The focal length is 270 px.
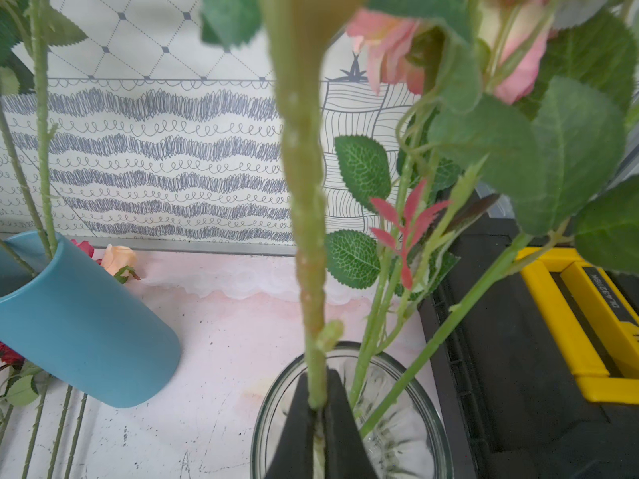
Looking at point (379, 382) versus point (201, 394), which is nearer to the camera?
point (379, 382)

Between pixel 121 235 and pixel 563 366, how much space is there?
0.645 m

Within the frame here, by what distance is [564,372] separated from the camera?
7.38 inches

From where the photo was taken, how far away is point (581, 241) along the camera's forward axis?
0.100 metres

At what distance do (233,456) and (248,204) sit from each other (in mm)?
313

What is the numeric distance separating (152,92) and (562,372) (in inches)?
18.29

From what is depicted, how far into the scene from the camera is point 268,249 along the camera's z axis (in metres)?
0.500

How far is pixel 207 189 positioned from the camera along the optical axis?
1.376 ft

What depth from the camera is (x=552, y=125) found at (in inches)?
3.39

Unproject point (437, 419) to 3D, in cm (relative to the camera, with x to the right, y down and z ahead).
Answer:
(6.1, 8.8, 14.3)

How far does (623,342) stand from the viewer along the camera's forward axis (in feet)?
0.674

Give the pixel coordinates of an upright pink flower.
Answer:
(302,186)

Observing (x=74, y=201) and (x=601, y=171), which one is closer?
(x=601, y=171)

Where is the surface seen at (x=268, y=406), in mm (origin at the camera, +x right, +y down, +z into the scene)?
(-28, 86, 149)

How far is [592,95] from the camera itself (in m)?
0.080

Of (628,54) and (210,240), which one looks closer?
(628,54)

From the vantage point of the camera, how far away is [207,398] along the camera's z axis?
13.33 inches

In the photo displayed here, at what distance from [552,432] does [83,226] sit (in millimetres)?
696
